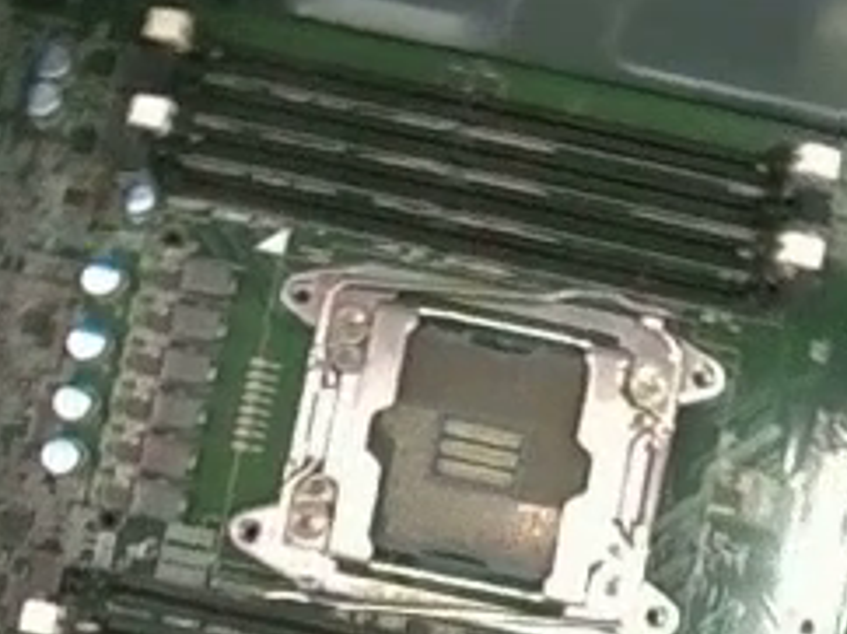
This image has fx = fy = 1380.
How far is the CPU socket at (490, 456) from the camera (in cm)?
31.9
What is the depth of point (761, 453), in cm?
32.1
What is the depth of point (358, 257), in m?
0.33
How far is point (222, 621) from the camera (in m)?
0.32
